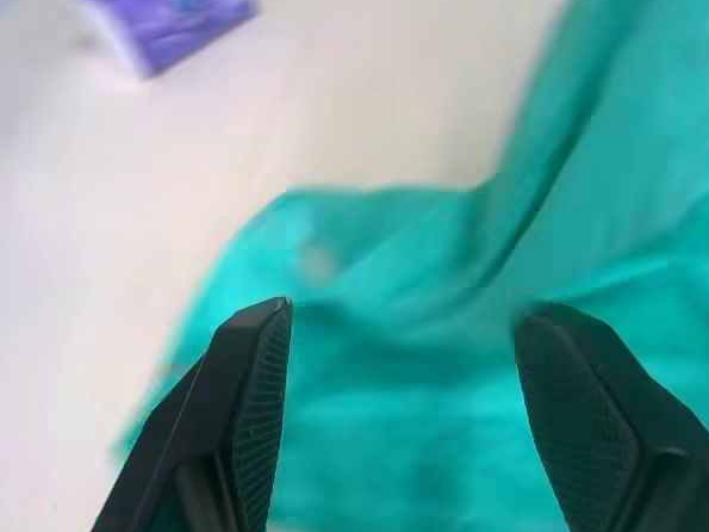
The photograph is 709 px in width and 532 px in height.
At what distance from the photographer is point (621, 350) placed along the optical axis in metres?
0.071

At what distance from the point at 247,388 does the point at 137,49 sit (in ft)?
1.268

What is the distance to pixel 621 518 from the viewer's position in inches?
2.45

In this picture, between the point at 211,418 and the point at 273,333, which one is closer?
the point at 211,418

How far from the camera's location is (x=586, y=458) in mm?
70

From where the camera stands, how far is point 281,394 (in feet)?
0.287

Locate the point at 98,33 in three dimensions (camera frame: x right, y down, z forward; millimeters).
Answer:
(-214, -194, 393)

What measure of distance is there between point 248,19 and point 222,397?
431mm

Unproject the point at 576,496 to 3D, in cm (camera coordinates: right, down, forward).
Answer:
(3.5, 3.7, 7.3)

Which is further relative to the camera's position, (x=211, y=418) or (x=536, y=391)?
(x=536, y=391)

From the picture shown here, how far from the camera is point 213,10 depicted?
15.49 inches

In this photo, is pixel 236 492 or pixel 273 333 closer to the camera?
pixel 236 492

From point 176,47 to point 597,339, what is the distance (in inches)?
16.17

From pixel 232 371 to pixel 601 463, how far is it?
2.17 inches

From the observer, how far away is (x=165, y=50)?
0.382m

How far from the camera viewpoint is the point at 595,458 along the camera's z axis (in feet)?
0.222

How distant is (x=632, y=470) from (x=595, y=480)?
0.010 metres

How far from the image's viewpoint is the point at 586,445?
70 millimetres

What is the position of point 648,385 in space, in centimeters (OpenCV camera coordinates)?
(4.1, 1.7, 6.5)

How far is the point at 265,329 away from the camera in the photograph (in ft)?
0.262

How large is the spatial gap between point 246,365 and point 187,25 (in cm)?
39.7
